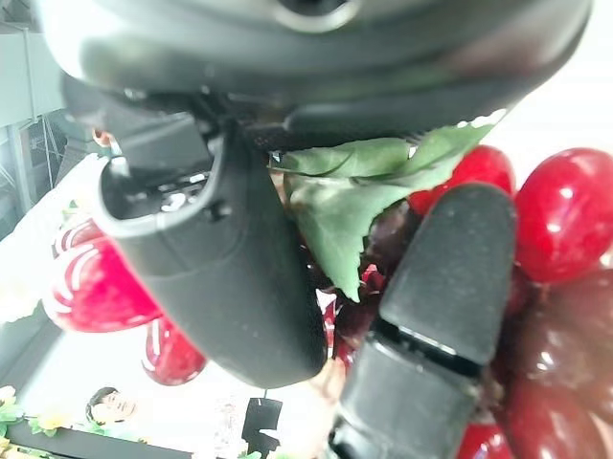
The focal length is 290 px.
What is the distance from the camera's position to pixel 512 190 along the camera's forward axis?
8.4 centimetres

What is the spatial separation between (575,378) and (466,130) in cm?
7.0

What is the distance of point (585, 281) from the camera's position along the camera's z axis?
0.076 meters

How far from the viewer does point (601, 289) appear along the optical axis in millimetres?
74

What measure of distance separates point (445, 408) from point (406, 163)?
5.9 cm

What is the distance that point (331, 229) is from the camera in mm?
70

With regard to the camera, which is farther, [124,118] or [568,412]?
[568,412]

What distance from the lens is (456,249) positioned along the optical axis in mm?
70

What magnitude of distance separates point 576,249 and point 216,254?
8.8 cm

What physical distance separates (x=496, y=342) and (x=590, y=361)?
21 millimetres

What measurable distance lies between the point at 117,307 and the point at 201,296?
0.031 metres

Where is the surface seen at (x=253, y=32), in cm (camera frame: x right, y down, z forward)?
(-0.7, -2.7, 3.8)

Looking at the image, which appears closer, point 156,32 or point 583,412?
point 156,32

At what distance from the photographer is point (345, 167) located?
6.7 cm

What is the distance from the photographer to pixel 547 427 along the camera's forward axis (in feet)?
0.245

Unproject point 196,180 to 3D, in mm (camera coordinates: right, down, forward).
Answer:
(-20, -11, 53)

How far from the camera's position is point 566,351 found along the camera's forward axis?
7.4 centimetres

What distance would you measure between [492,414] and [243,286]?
82 millimetres

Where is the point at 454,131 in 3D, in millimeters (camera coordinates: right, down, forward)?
(34, -25, 66)

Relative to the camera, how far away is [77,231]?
82mm
